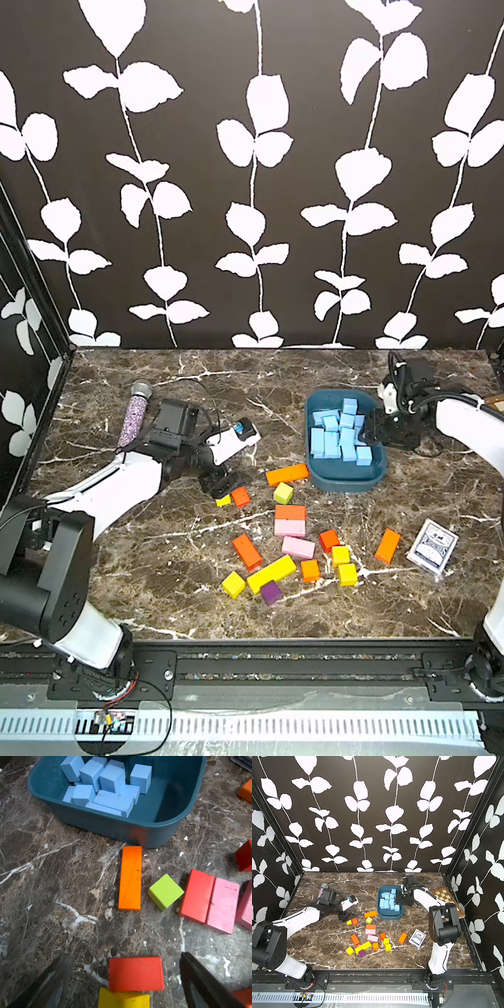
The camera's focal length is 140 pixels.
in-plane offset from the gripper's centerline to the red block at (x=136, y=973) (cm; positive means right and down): +2, +7
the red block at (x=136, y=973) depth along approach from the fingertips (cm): 3
